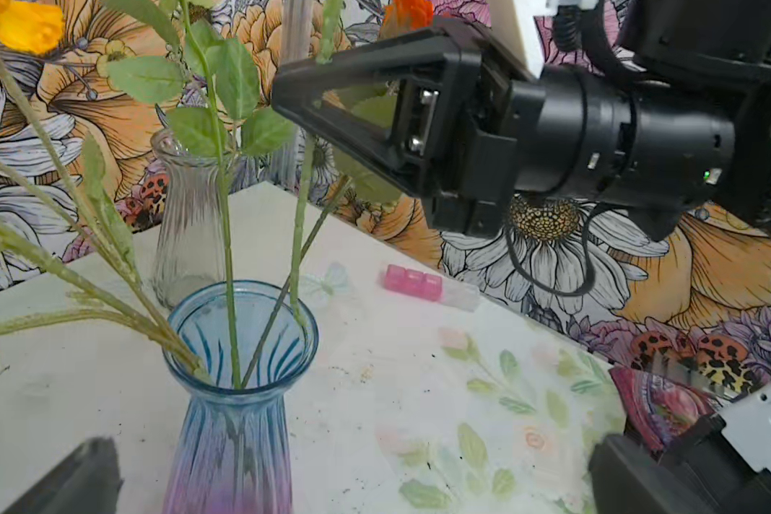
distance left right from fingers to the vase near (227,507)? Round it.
From here, 9 cm left.
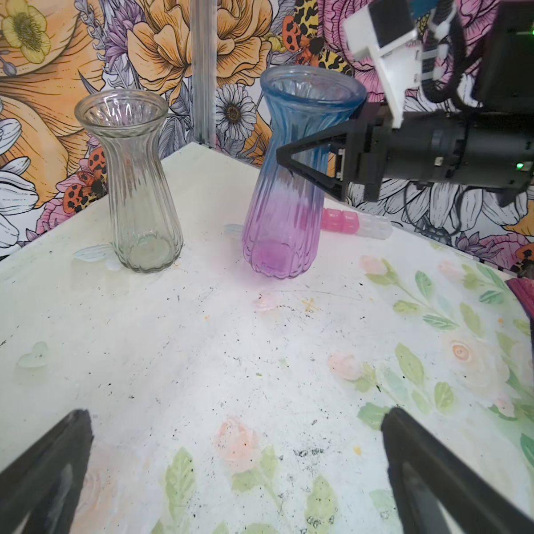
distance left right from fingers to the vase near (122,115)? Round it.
From here, 13 cm left.
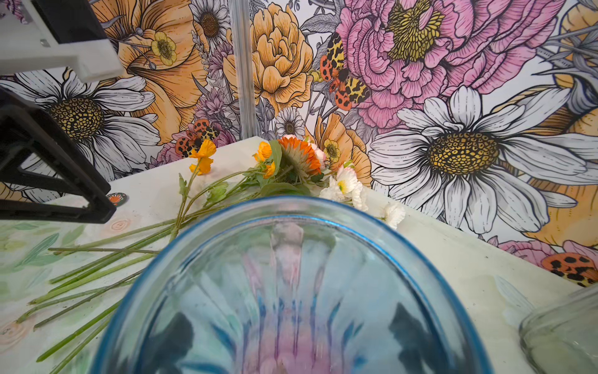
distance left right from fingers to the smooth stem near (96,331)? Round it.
From here, 24 cm left.
